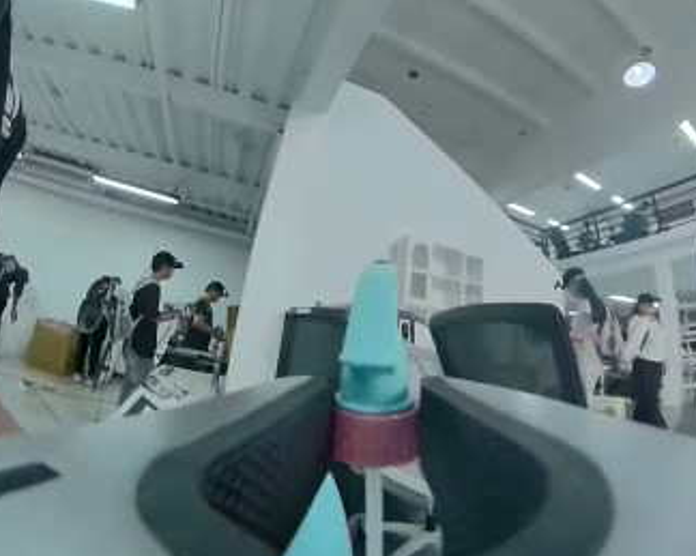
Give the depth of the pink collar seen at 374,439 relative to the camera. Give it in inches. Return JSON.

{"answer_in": 4.1}

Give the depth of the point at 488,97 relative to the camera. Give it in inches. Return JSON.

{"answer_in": 200.3}

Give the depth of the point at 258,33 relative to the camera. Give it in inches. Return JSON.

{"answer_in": 66.4}

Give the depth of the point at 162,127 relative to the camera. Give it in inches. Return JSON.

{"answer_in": 115.6}

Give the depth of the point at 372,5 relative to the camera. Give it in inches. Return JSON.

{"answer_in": 46.6}

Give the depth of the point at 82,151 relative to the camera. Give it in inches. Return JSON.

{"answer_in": 131.8}

